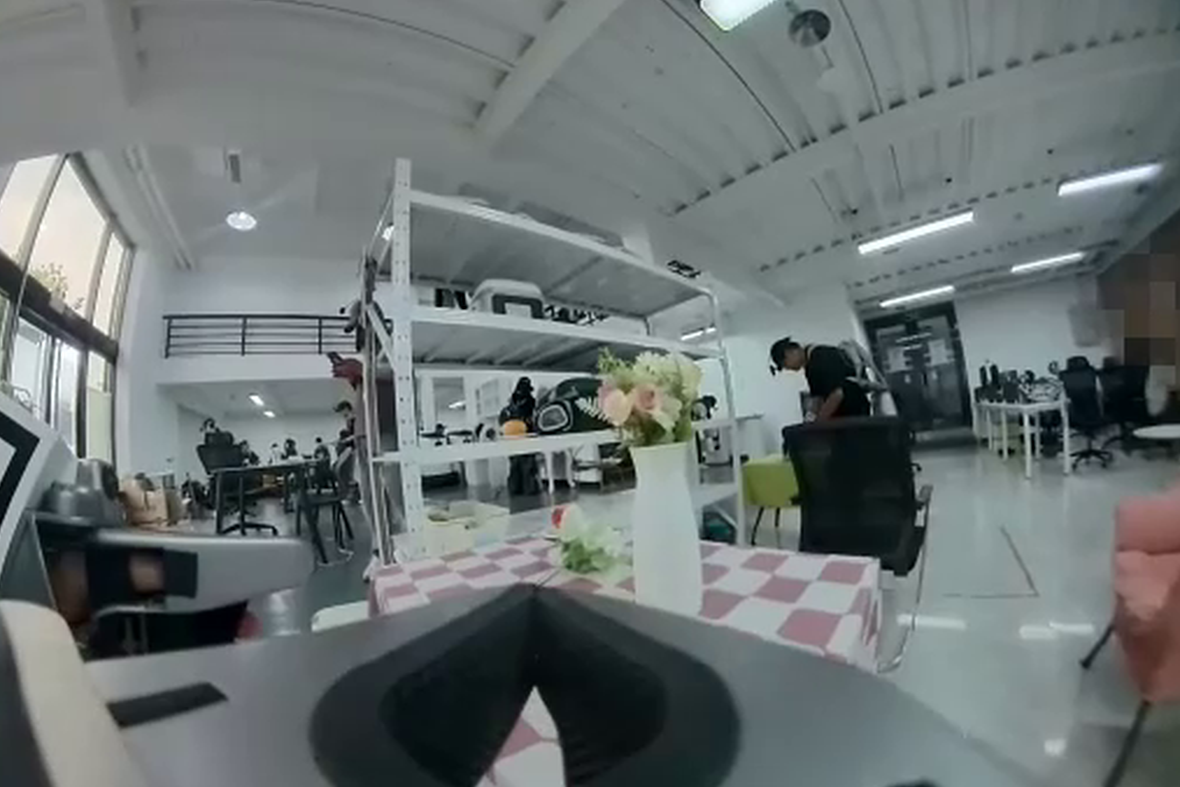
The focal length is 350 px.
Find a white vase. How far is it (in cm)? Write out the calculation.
Pixel: (666, 548)
Opposite edges: (633, 529), (694, 527)
Apparent span = sqrt((694 - 633)^2 + (529 - 527)^2) = 61 px
Real span: about 8.0 cm
Depth = focal length * real span / apparent span = 350 * 8.0 / 61 = 45.9 cm
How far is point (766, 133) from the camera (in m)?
1.782
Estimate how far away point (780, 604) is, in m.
0.393
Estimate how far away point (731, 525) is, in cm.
227.8
